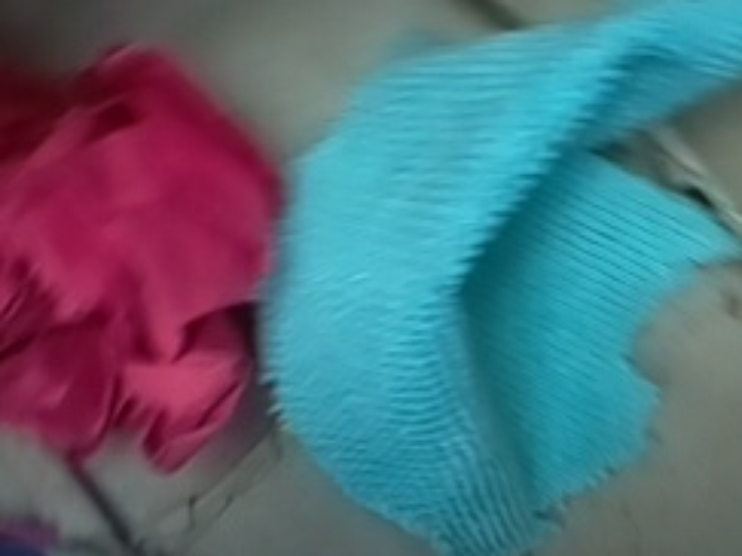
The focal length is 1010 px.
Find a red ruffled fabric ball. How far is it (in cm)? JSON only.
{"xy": [62, 255], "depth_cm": 12.0}
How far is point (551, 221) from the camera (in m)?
0.17
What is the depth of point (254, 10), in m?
0.17
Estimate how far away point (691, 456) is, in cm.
17.2
